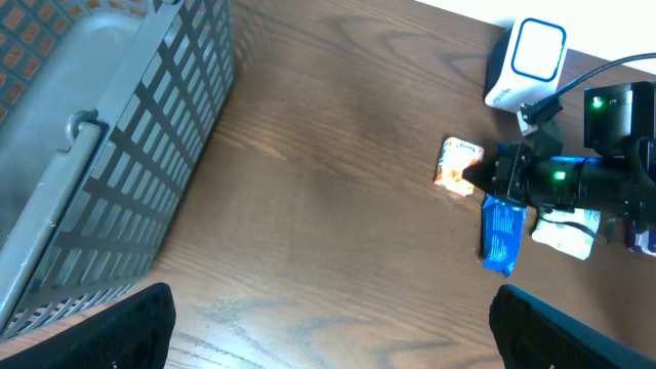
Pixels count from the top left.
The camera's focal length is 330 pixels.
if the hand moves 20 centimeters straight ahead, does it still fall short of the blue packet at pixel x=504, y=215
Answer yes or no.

Yes.

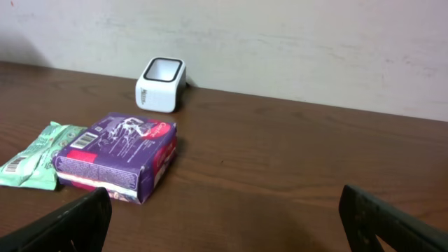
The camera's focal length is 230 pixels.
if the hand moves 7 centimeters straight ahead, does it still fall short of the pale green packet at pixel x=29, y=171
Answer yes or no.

Yes.

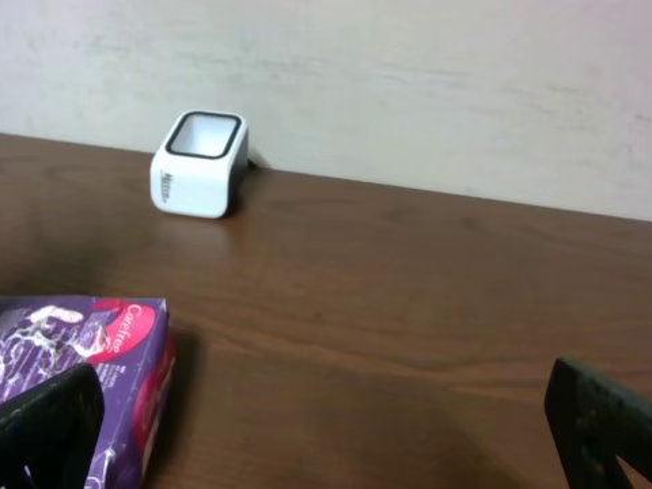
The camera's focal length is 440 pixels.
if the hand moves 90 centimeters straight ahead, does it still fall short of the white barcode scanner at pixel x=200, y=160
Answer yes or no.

No.

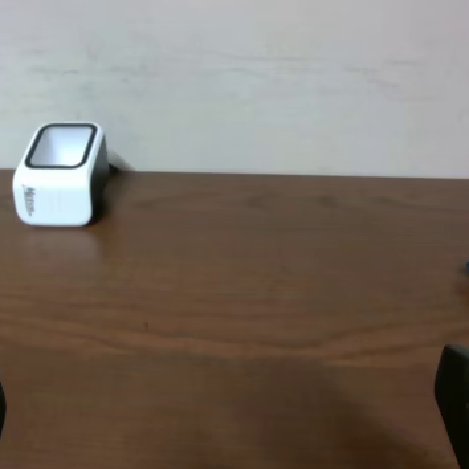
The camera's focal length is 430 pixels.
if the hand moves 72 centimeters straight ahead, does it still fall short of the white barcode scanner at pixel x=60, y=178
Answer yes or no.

No.

